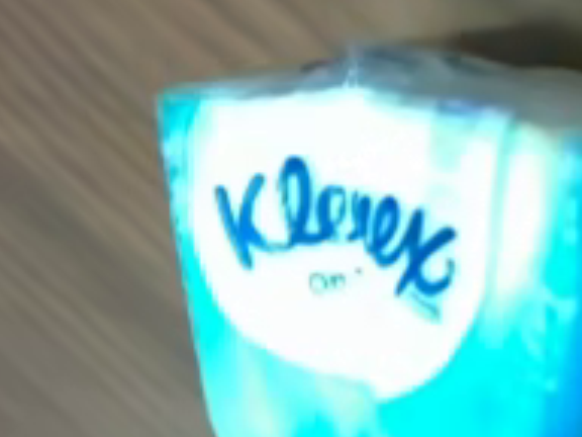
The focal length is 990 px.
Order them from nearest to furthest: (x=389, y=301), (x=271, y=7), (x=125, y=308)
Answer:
(x=389, y=301)
(x=271, y=7)
(x=125, y=308)

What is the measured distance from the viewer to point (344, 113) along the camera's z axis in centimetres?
8.6

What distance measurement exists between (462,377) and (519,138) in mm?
20

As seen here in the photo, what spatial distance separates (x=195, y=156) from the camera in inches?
3.92

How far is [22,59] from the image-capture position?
16.3 centimetres

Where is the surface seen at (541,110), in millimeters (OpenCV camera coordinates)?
(21, -9, 82)

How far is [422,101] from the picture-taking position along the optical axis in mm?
82

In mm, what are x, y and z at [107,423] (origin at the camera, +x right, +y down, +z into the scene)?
(-29, 34, 171)

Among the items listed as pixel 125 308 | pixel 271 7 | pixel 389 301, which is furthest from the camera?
pixel 125 308

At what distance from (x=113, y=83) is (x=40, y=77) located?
0.047 ft

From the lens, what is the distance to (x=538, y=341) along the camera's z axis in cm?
7.5

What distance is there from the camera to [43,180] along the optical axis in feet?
0.55

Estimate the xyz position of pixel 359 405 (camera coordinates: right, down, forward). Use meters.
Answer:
(0.006, 0.017, 0.089)

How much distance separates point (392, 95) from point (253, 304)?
0.03 meters

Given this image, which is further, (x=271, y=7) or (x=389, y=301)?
(x=271, y=7)

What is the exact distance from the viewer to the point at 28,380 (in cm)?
17.9

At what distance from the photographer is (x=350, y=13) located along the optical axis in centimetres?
12.8

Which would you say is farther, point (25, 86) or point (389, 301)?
point (25, 86)

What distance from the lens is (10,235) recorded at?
0.17 m

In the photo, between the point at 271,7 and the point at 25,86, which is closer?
the point at 271,7

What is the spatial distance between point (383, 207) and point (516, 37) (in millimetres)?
42

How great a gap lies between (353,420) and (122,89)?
78 mm
